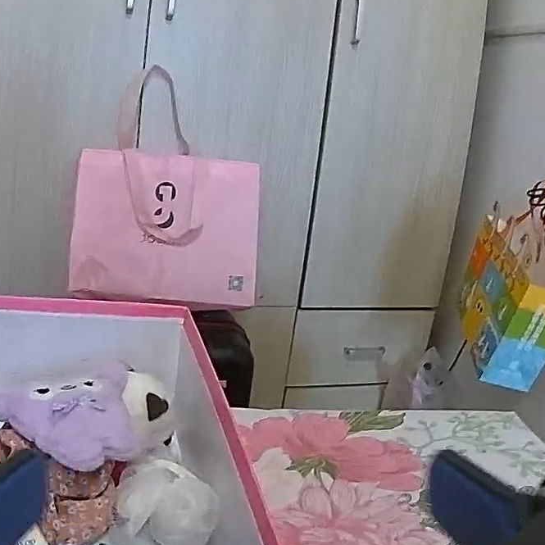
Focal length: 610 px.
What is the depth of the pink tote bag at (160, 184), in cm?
103.2
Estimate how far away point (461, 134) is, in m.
1.187
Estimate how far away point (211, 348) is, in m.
1.003
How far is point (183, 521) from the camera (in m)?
0.330
